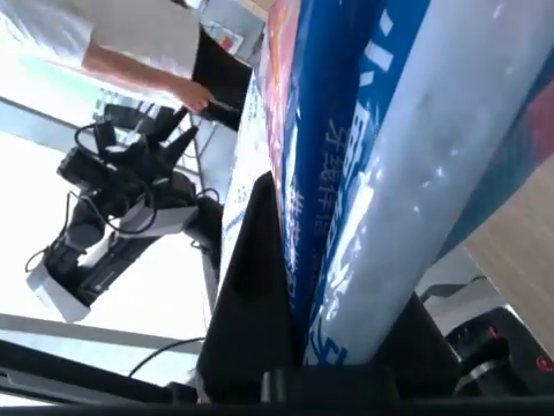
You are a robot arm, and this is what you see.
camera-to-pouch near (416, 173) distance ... 2.0 inches
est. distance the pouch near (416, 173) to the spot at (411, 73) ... 0.5 inches
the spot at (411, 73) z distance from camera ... 1.9 inches
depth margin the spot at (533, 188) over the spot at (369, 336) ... 11.3 inches
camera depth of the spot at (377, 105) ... 2.2 inches
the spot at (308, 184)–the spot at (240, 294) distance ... 1.1 inches
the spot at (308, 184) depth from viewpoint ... 2.8 inches
